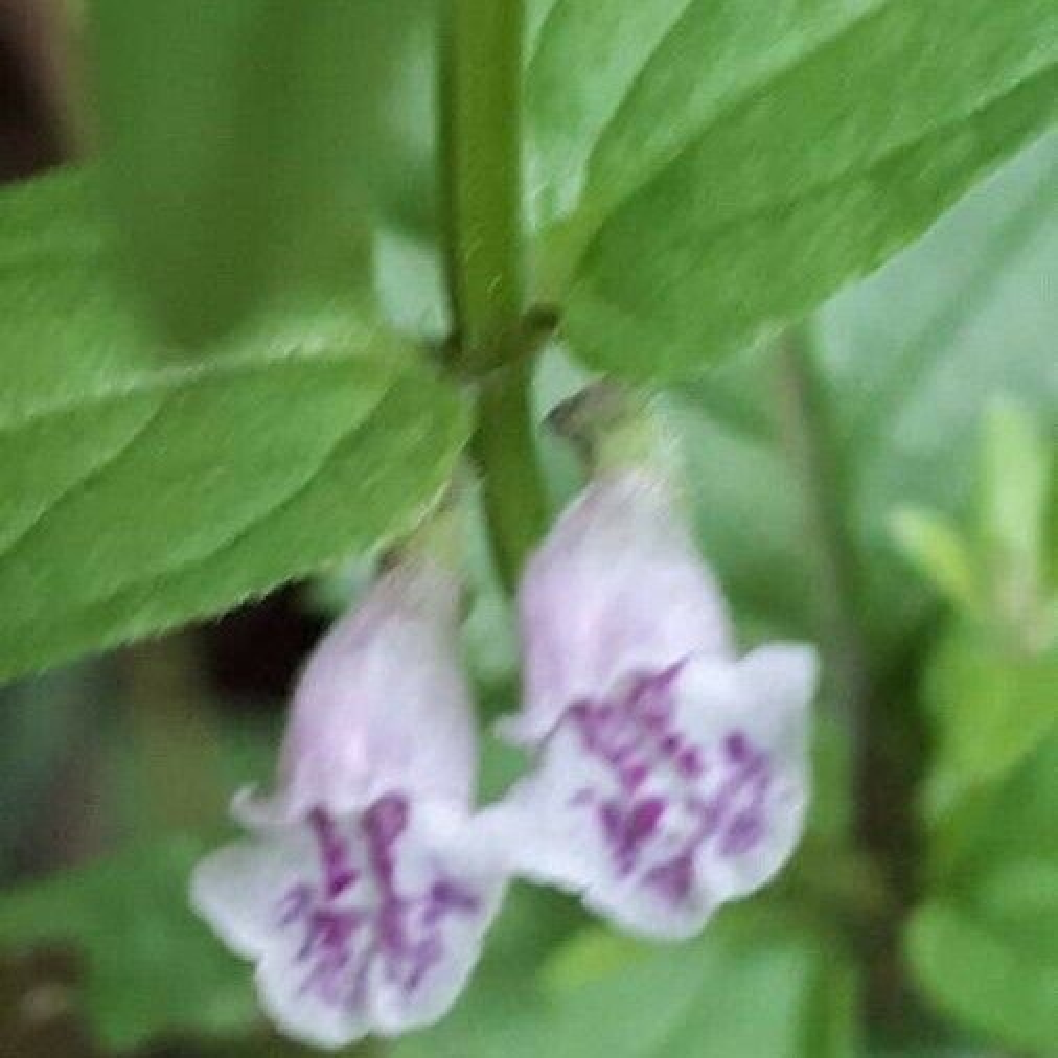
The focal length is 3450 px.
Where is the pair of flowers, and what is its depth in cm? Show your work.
Position in the image: (582, 812)
Edges: (226, 941), (808, 649)
Size in the image = sqrt((808 - 226)**2 + (941 - 649)**2) = 651 px
Physical size ~ 1.3 cm
Distance = focal length * physical size / size in the image = 3450 * 1.3 / 651 = 6.9 cm
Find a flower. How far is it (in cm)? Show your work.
Position in the image: (364, 831)
Edges: (327, 1044), (415, 559)
Size in the image = sqrt((415 - 327)**2 + (1044 - 559)**2) = 493 px
Physical size ~ 1.0 cm
Distance = focal length * physical size / size in the image = 3450 * 1.0 / 493 = 7.0 cm
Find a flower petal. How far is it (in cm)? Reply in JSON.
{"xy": [670, 789], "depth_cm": 6.8}
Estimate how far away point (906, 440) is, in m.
0.105
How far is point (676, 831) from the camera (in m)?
0.068
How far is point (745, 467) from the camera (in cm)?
10.4
